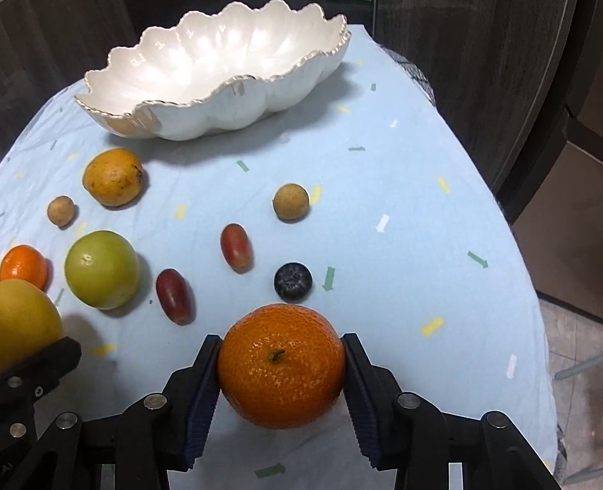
From the camera's point of view, is the mandarin at pixel (281, 365) more than 17 centimeters away?
Nope
Is the point at (372, 176) nearer to the camera than the point at (355, 269), or the other way round?
The point at (355, 269) is closest.
At what distance from the camera does the point at (185, 230) appear in centimeters? A rough figure will do.
20 centimeters from the camera.
